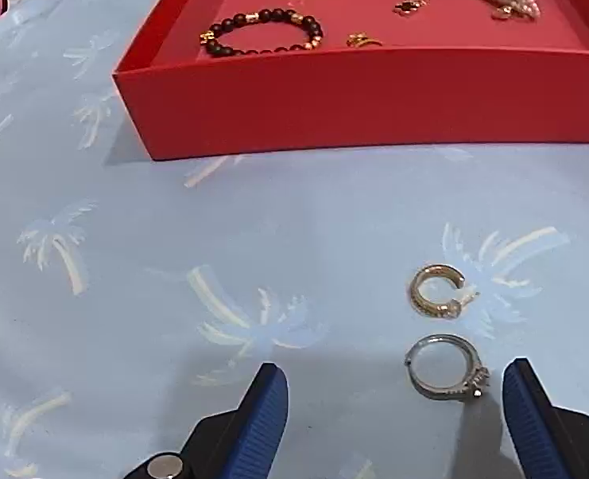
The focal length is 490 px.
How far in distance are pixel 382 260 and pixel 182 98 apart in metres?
0.10

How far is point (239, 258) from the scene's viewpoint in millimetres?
170

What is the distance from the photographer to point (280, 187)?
0.19 m

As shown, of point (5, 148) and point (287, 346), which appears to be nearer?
point (287, 346)

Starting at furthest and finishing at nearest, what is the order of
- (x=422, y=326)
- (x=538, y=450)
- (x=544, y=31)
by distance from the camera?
(x=544, y=31) > (x=422, y=326) > (x=538, y=450)

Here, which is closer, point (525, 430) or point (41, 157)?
point (525, 430)

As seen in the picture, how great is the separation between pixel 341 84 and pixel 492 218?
74 mm

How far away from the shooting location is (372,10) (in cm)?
26.8

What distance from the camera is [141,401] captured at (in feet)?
0.46

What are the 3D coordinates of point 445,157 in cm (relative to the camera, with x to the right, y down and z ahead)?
(6.0, -3.3, 18.7)

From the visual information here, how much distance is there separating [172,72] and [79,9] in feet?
0.81

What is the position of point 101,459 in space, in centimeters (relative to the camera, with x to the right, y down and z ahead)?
(-6.1, 6.4, 12.9)

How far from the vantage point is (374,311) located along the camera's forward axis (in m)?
0.15

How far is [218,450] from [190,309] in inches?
3.07

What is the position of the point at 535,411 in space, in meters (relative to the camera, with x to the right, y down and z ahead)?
(0.047, 0.035, 0.085)

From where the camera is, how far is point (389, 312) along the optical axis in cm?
14.7

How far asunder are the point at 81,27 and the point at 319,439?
339mm

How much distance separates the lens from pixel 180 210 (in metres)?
0.19

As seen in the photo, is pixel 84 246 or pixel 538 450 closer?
pixel 538 450

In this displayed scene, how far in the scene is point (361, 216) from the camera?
6.84 inches

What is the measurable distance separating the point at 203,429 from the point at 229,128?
0.432ft

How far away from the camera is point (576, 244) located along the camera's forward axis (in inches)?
5.90

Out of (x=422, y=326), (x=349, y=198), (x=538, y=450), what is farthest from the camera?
(x=349, y=198)
